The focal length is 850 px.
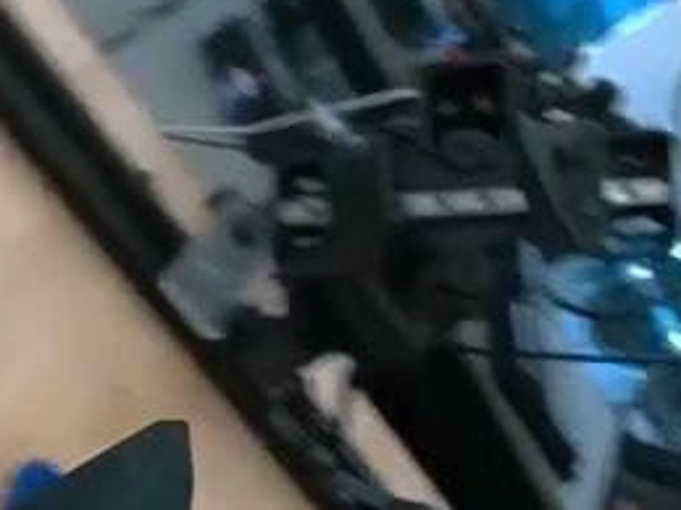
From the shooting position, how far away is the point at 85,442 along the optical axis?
438mm

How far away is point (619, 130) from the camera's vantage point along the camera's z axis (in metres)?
0.38

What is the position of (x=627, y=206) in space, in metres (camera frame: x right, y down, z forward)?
(0.124, -0.021, 0.366)

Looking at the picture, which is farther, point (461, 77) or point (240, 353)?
point (240, 353)

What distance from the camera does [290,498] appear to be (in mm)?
573

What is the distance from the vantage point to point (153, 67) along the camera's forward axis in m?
2.85

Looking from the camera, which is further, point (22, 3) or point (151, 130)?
point (151, 130)

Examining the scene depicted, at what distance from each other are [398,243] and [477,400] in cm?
53.4

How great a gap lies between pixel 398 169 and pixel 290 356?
210 mm

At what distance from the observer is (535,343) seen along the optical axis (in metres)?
0.95

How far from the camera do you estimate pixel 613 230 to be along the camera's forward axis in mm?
369

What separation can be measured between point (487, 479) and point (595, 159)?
0.60 m

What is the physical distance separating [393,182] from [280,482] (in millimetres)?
267

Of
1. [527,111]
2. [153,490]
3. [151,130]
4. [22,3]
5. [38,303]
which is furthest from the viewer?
[151,130]

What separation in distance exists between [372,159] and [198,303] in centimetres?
23.6

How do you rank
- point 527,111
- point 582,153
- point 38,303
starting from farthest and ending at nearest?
point 38,303 → point 527,111 → point 582,153

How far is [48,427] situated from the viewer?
0.42 meters

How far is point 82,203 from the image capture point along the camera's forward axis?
21.10 inches

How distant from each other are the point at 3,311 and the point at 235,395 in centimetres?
18.0

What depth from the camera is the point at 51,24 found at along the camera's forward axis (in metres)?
0.63

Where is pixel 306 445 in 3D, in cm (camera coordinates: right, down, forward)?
(-2.3, 13.3, 58.7)

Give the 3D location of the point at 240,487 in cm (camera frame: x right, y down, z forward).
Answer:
(-6.3, 14.7, 53.3)

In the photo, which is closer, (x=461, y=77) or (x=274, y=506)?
(x=461, y=77)
